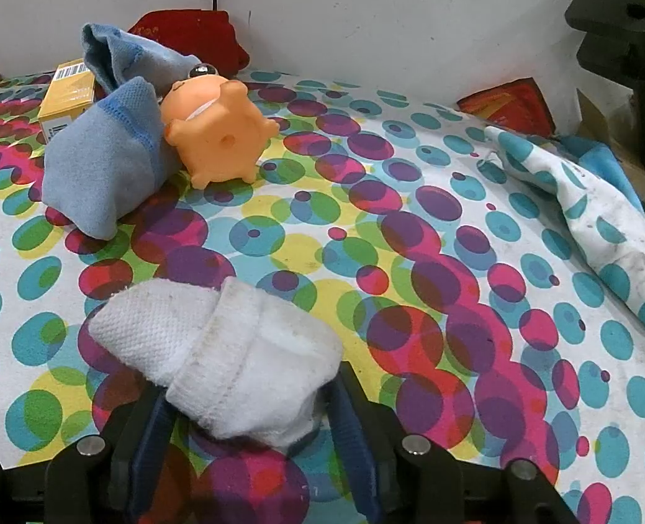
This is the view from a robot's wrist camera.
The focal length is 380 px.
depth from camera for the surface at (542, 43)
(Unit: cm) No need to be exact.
Roughly 24 centimetres from the viewpoint.
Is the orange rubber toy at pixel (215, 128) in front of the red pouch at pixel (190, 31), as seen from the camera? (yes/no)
Yes
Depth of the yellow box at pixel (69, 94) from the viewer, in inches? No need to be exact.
The yellow box at pixel (69, 94) sits about 6 inches away.
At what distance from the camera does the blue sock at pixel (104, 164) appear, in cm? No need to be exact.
The depth is 13 centimetres.
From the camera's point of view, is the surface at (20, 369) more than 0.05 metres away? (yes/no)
Yes
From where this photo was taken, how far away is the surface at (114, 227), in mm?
Approximately 140 millimetres.
